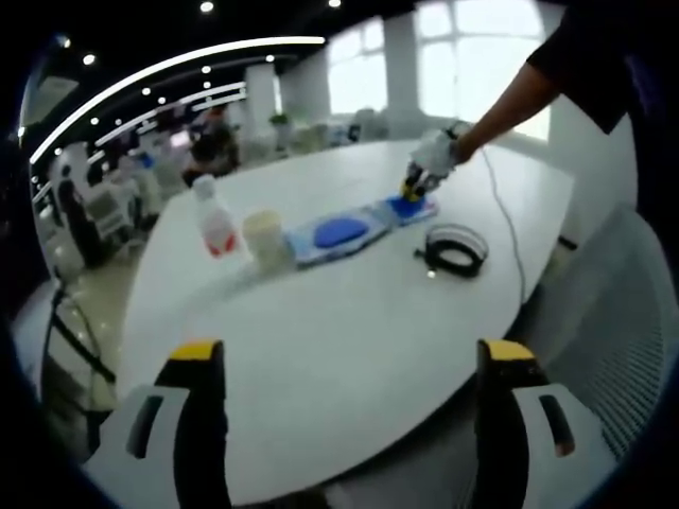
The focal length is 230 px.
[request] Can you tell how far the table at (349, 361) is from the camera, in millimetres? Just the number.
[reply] 229
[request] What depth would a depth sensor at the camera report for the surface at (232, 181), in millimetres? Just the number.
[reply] 873
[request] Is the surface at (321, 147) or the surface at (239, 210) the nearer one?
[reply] surface at (239, 210)
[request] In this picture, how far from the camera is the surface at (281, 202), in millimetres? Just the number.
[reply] 615
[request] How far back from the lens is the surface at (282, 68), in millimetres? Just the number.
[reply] 4622
